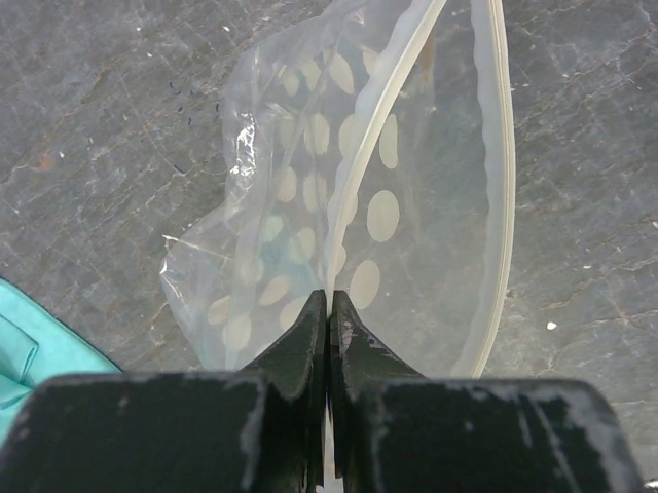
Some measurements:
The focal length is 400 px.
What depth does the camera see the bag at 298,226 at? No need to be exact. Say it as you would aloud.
thirty-three centimetres
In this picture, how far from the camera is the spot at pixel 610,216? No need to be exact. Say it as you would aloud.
thirty-one centimetres
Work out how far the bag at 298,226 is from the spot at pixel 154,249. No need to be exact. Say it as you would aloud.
fourteen centimetres
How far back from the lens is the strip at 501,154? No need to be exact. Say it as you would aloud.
thirty-two centimetres
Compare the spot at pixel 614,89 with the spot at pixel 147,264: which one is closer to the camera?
the spot at pixel 614,89
